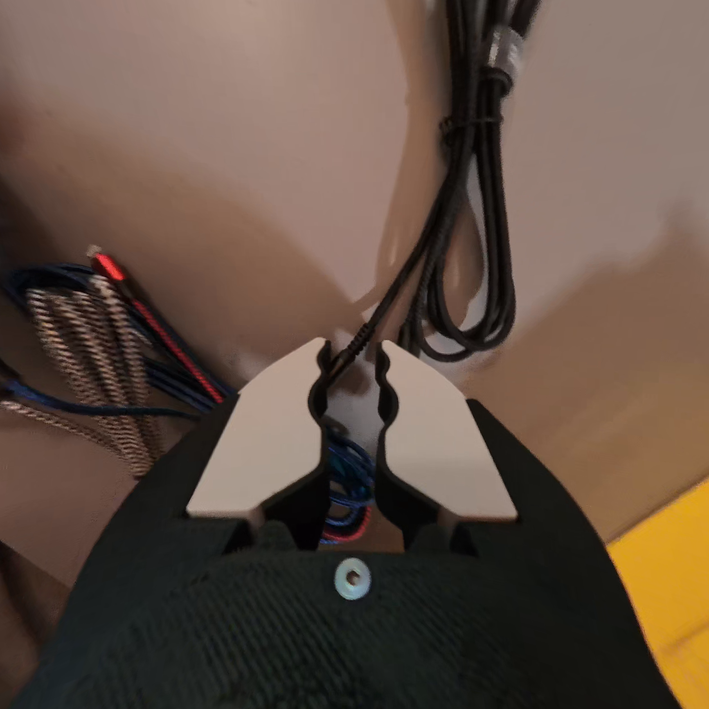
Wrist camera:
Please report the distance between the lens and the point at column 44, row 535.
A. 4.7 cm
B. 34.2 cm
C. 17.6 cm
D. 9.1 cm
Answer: C
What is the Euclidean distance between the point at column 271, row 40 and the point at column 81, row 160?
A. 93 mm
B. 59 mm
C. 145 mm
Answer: A
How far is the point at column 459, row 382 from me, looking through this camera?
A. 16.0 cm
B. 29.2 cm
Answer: A
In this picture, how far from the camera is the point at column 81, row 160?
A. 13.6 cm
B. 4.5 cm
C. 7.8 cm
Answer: A
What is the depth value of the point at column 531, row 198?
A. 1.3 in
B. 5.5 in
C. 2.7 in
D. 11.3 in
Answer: B
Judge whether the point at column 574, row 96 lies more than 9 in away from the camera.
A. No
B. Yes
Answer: A
